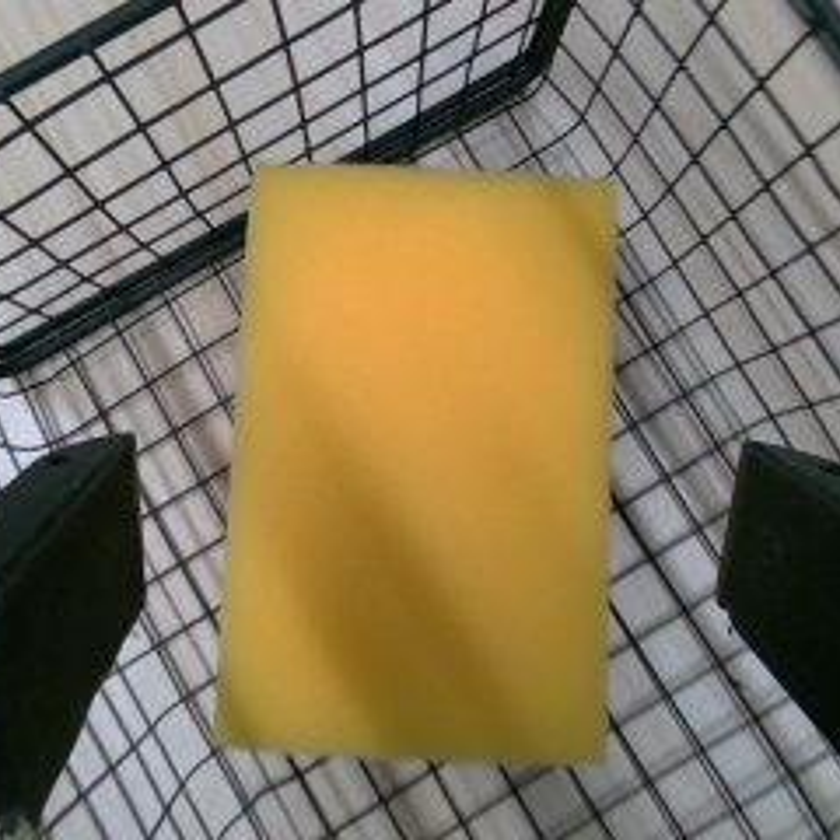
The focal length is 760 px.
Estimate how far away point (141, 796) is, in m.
0.163
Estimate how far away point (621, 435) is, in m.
0.171
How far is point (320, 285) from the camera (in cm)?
14.0
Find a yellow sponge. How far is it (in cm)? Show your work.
Pixel: (421, 502)
Edge pixels: (409, 753), (436, 173)
Size in pixels = √((436 - 409)² + (753 - 173)²) = 581 px
True size ≈ 10.5 cm
Depth = focal length · true size / size in pixels = 760 · 10.5 / 581 = 13.7 cm
